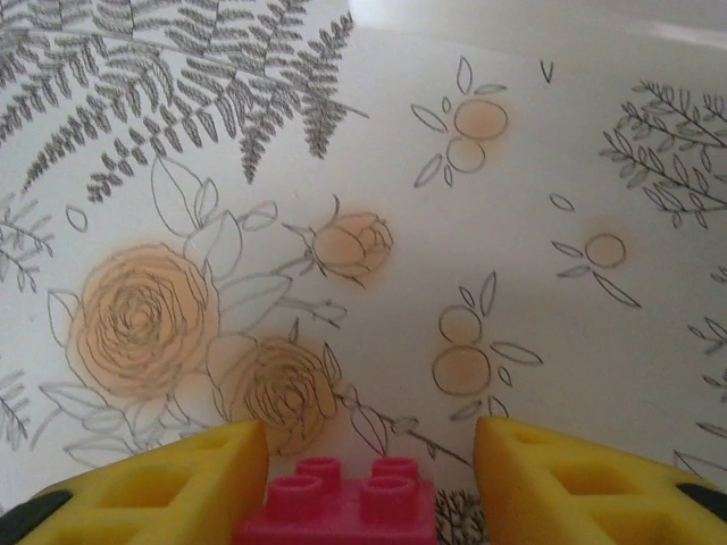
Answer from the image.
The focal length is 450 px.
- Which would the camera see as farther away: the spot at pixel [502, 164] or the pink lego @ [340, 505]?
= spot at pixel [502, 164]
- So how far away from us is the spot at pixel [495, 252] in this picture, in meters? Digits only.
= 0.103
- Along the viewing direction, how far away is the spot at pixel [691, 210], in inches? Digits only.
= 3.9
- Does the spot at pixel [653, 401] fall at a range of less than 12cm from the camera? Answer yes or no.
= Yes.
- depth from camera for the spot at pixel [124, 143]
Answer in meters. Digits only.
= 0.124
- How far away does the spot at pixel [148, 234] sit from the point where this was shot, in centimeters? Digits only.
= 11.7
